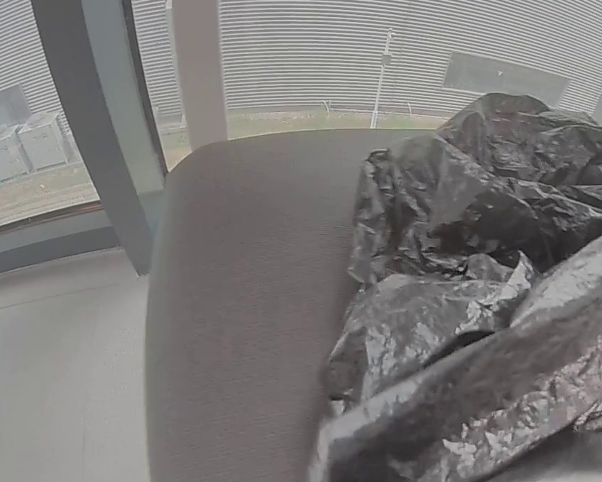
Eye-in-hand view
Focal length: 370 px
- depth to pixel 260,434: 9.9 cm.
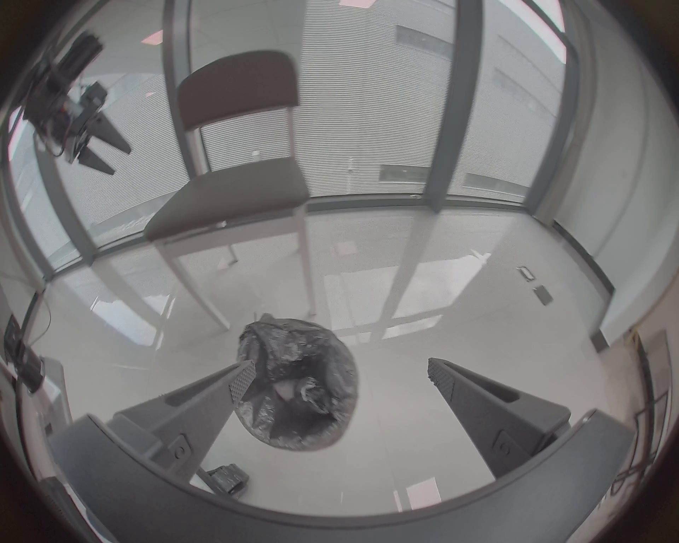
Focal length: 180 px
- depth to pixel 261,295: 69.8 cm.
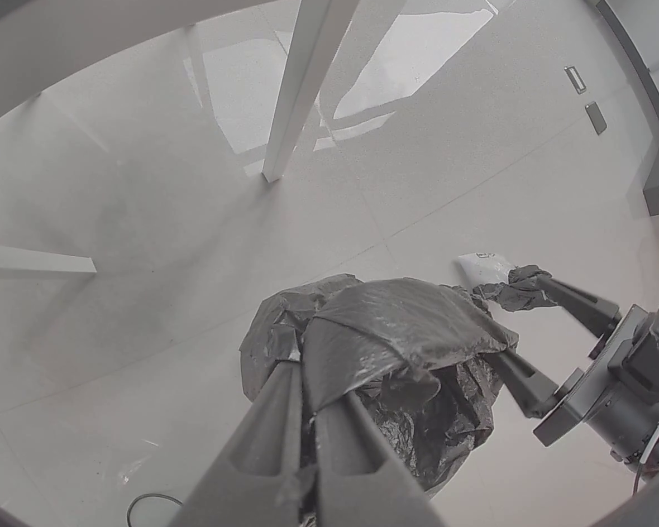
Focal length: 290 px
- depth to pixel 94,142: 35.5 cm.
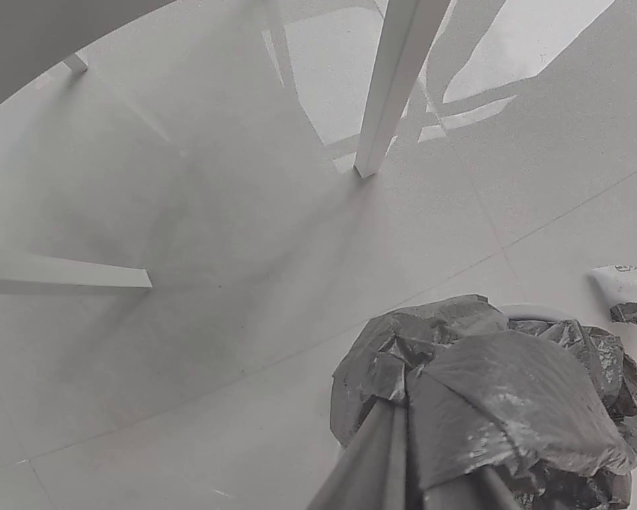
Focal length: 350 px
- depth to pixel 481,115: 45.1 cm.
